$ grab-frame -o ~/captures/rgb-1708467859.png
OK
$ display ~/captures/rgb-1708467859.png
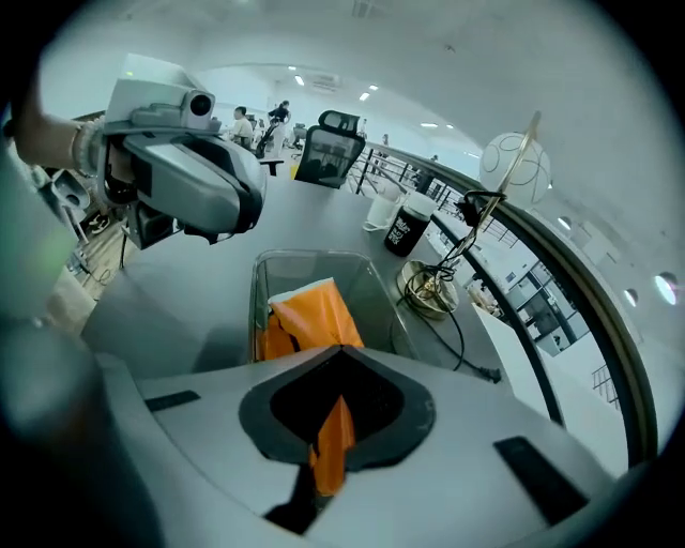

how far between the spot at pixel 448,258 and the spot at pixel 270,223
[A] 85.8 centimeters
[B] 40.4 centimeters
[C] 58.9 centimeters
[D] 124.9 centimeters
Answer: [B] 40.4 centimeters
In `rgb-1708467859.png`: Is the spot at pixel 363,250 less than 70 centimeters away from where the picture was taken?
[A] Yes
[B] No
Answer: [A] Yes
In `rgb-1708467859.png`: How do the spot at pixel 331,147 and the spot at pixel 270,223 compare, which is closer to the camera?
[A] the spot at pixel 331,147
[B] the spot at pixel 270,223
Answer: [B] the spot at pixel 270,223
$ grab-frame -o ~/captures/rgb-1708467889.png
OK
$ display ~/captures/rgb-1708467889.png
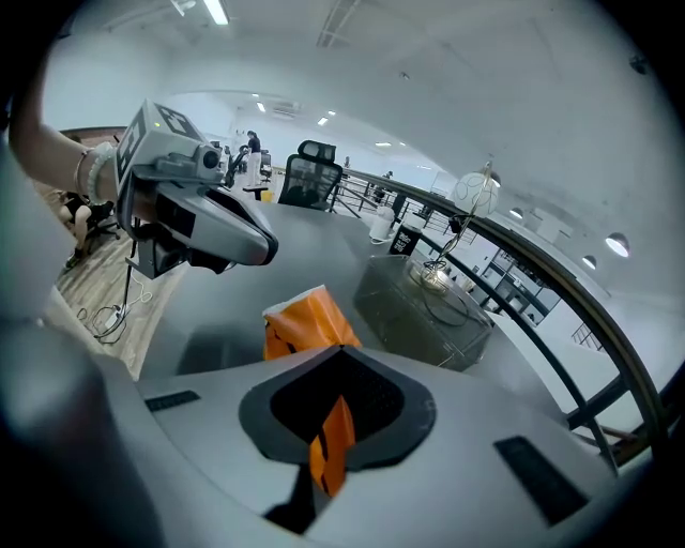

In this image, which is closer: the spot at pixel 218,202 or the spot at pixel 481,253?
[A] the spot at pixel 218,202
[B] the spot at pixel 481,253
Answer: [A] the spot at pixel 218,202
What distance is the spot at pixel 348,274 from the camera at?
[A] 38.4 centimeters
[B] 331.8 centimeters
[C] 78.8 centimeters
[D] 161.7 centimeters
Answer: [A] 38.4 centimeters
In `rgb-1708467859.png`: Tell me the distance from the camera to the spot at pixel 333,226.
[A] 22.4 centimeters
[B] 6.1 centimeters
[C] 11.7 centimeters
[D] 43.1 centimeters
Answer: [D] 43.1 centimeters
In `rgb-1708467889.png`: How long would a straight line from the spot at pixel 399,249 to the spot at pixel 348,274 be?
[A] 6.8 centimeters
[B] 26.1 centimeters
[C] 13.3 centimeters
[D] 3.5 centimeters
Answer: [B] 26.1 centimeters
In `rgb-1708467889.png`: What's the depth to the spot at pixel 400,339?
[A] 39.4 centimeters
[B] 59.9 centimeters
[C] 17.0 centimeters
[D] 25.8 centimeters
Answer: [D] 25.8 centimeters
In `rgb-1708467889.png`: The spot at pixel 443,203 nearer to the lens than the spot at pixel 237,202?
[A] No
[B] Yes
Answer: [A] No
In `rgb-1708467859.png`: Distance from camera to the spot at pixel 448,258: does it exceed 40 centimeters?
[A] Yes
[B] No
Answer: [B] No
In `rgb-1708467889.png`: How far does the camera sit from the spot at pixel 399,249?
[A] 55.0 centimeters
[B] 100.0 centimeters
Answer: [A] 55.0 centimeters
